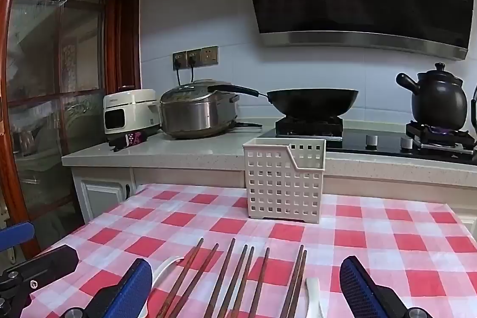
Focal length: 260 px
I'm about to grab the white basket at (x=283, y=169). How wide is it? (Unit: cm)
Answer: approx. 14.2 centimeters
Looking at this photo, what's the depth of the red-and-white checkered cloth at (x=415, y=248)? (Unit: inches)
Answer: approx. 14.4 inches
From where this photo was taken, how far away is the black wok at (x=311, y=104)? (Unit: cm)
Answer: approx. 72.4 centimeters
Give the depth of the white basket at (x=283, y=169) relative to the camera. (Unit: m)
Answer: approx. 0.461 meters
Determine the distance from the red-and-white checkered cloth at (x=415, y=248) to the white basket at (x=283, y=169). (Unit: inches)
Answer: approx. 10.7 inches
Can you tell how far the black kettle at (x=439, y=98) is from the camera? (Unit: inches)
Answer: approx. 23.8 inches
